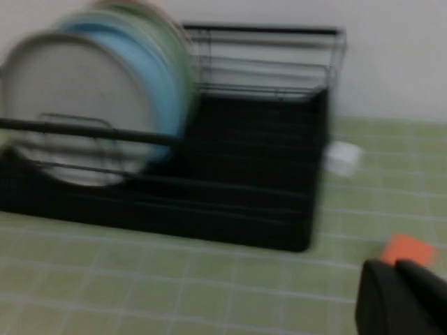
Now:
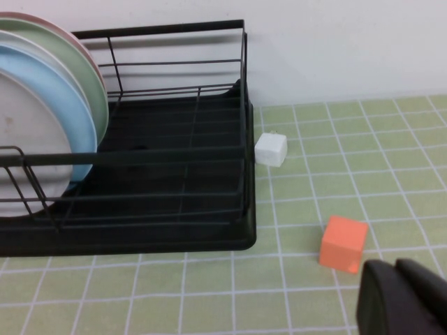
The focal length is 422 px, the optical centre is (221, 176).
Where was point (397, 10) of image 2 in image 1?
out of view
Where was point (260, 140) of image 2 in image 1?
[334, 148]
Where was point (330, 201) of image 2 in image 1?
[397, 220]
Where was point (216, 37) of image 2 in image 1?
[305, 41]
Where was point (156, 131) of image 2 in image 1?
[232, 126]
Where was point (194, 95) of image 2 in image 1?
[276, 95]
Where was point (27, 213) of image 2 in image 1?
[106, 184]
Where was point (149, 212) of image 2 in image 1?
[213, 201]
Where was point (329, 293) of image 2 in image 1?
hidden
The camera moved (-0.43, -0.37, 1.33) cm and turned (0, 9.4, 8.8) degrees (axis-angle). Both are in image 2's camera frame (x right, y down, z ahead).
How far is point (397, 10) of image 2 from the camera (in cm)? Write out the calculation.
Match in image 1: out of view, so can't triangulate
Depth by eye ≈ 58.3 cm
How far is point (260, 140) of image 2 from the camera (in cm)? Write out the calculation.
Match in image 1: (334, 148)
Lens distortion: small
Without the rotation = (334, 148) rotated by (0, -9.4, -8.8) degrees = (257, 138)
Parallax in x = 257 − 260 = -3 px, too small to triangulate
Depth by eye ≈ 53.9 cm
